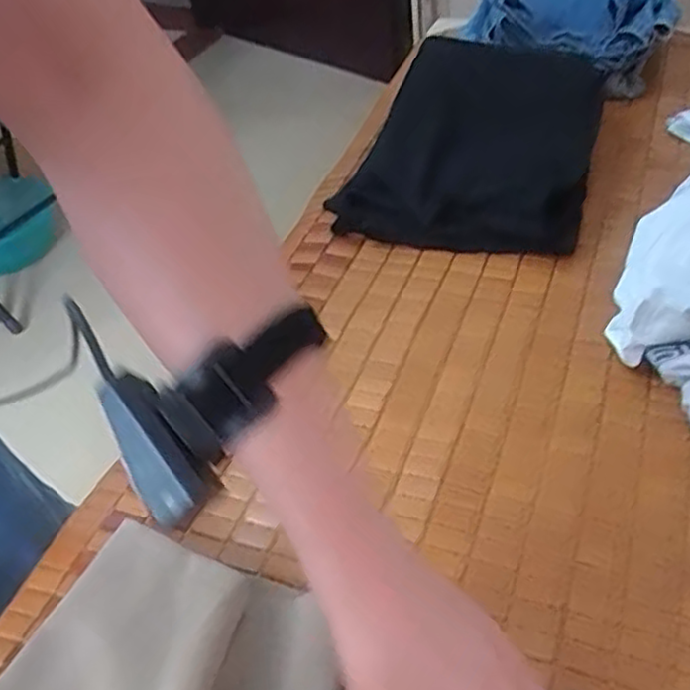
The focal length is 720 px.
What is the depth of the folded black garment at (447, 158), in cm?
81.7
